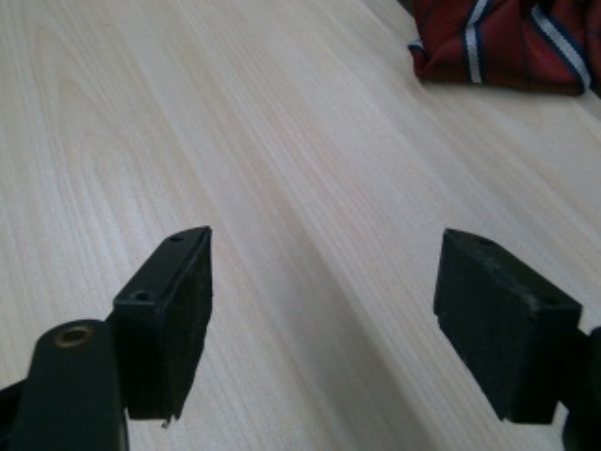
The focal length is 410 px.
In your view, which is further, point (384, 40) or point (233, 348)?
point (384, 40)

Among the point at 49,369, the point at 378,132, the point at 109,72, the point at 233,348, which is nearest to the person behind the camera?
the point at 49,369

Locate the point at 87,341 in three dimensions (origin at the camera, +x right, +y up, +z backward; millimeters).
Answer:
(-35, -19, -65)

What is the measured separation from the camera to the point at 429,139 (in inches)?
6.71

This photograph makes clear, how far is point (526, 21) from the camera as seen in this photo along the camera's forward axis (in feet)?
0.535

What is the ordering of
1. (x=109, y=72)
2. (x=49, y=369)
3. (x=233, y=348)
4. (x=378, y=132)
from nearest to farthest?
1. (x=49, y=369)
2. (x=233, y=348)
3. (x=378, y=132)
4. (x=109, y=72)

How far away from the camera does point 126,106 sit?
0.191 metres

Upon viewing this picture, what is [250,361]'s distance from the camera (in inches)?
5.85

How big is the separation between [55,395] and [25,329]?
0.438 ft

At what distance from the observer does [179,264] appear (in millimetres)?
82

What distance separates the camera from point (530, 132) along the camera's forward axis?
0.551 ft

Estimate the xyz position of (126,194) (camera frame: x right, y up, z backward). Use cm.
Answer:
(-7.6, 1.4, -17.6)

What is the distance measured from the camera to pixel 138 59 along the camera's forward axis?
0.655 ft

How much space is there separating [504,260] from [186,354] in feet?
0.218

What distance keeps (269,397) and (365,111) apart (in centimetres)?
12.1

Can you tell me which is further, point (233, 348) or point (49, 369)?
point (233, 348)

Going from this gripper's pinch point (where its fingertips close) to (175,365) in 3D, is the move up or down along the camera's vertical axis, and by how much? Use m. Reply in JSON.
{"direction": "down", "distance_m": 0.020}

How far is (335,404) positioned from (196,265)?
3.23 inches

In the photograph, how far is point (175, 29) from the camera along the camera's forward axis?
20.3 centimetres

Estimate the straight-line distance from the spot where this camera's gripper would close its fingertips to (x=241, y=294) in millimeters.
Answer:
56

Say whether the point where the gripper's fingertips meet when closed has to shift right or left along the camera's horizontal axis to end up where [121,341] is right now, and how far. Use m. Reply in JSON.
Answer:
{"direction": "left", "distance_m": 0.035}

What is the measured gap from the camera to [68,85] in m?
0.199

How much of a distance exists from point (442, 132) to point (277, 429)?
13.1 centimetres

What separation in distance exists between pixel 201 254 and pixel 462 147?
12.2 cm

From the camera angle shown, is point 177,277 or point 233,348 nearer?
point 177,277

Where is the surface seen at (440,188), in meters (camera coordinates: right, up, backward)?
(0.055, 0.014, -0.163)

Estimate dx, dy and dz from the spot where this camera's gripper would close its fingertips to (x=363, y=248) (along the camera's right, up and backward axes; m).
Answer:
(0.020, -0.003, -0.046)
